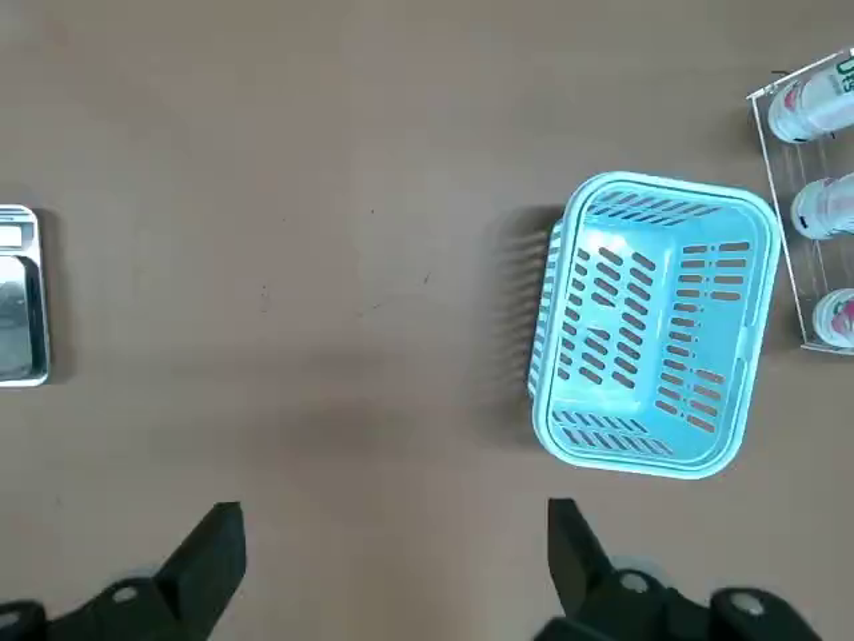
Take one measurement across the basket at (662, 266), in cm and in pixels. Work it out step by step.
True size: about 27.2 cm
Edges: (627, 470), (675, 181)
Size in pixels = sqrt((675 - 627)^2 + (470 - 181)^2) = 293 px
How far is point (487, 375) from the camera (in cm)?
62.5
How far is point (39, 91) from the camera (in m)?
0.585
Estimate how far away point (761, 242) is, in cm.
47.1
